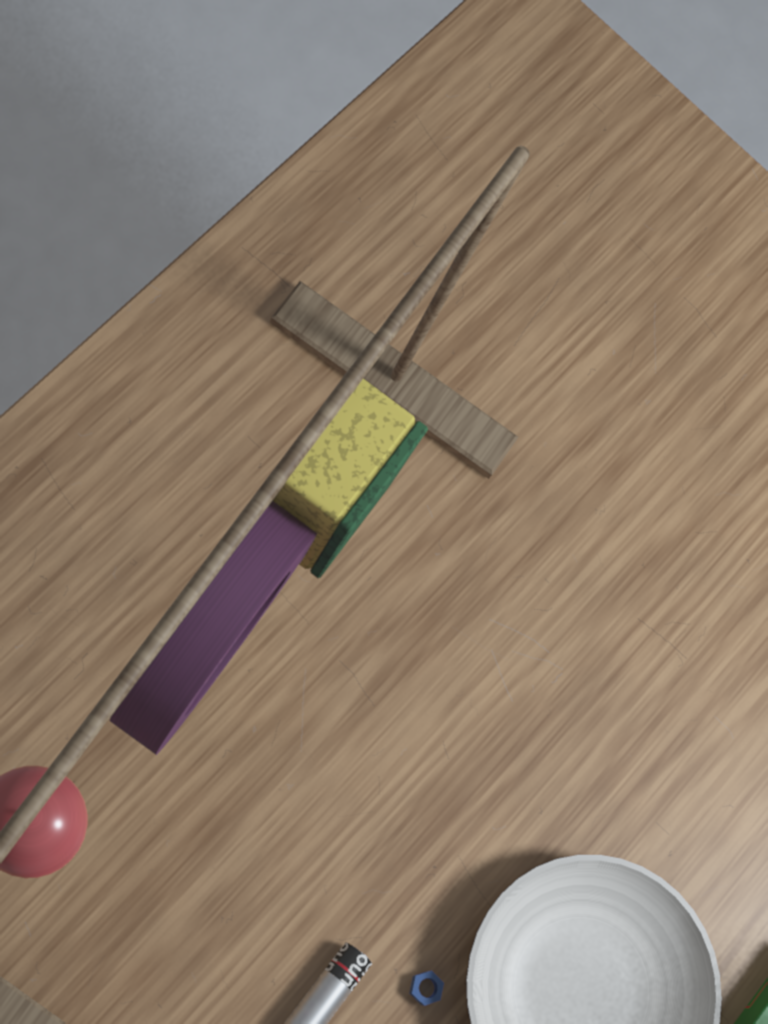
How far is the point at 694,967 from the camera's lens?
3.032 ft

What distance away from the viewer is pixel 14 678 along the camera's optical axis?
916 mm

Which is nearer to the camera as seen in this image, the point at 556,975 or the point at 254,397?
the point at 556,975

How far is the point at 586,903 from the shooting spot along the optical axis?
36.80 inches

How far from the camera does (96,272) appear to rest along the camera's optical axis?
1913 millimetres

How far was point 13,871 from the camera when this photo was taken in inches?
25.00

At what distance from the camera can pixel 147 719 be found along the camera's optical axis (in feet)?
2.212

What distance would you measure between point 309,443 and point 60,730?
318mm

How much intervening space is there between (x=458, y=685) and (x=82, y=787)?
0.716 ft

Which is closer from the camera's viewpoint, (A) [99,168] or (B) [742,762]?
(B) [742,762]

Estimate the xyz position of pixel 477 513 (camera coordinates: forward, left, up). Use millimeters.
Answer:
(992, -55, -1)

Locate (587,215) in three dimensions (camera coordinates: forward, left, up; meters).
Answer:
(1.060, -0.128, 0.187)

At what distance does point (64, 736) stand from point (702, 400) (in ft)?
1.430

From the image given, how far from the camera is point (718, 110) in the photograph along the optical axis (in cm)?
212.9

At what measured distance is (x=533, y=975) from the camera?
921mm

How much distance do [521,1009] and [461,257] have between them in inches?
16.05

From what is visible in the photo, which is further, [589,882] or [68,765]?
[589,882]
